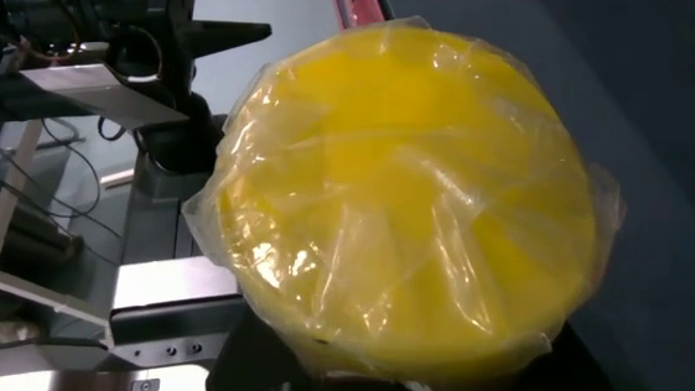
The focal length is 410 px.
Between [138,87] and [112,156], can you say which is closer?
[138,87]

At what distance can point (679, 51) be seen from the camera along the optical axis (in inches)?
9.64

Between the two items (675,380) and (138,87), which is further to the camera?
(138,87)

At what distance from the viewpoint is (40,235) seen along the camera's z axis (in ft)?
4.615

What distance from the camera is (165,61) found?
1.153 ft

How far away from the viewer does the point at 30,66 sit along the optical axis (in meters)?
0.356

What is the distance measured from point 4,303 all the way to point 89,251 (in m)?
0.302

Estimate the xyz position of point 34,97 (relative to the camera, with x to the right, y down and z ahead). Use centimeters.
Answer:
(-28.5, -9.0, 36.9)

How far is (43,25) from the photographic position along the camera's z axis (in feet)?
1.070

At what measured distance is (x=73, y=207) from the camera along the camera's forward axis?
1603 millimetres

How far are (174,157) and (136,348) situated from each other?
0.213 m

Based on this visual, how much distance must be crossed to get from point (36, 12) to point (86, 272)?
4.543 ft

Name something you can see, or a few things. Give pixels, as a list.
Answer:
- plastic-wrapped lid [414, 193]

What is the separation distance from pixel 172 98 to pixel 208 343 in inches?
9.96

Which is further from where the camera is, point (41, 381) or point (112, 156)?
point (112, 156)

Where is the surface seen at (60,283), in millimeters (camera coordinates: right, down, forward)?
(-1027, 317, 1436)

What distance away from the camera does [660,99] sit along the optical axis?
233 millimetres

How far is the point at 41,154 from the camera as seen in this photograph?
71.26 inches
